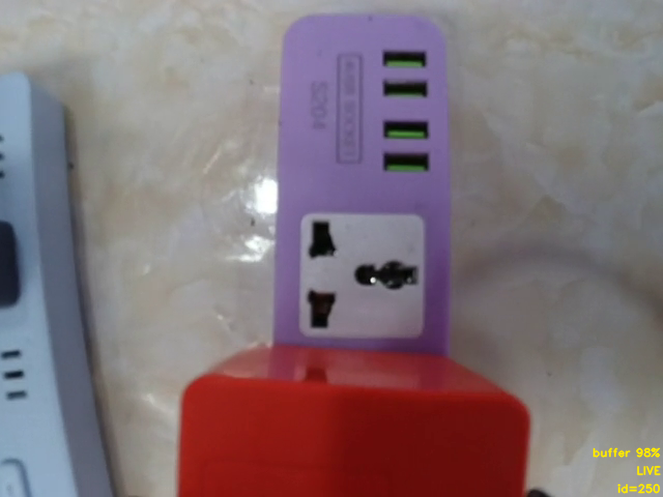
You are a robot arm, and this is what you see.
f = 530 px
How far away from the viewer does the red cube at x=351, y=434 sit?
Roughly 8.0 cm
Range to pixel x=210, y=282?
Roughly 17.6 cm
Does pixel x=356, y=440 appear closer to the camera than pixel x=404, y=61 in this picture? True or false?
True
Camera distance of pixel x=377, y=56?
Roughly 14.9 cm
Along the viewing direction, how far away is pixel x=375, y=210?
Roughly 14.5 cm
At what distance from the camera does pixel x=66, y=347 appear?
Roughly 15.8 cm
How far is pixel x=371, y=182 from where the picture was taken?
Roughly 14.6 cm
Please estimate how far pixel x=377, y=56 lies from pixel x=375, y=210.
Roughly 4.6 cm
